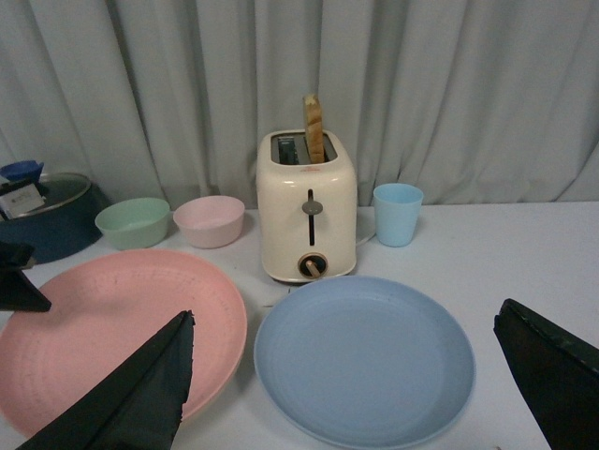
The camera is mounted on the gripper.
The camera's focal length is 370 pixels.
**Would panning the wrist camera slightly right bring the pink plate located at (113, 300) nearer the image centre?**
no

**If I add a logo on one half, which half keeps it off the part of the pink plate located at (113, 300), right or left?**
right

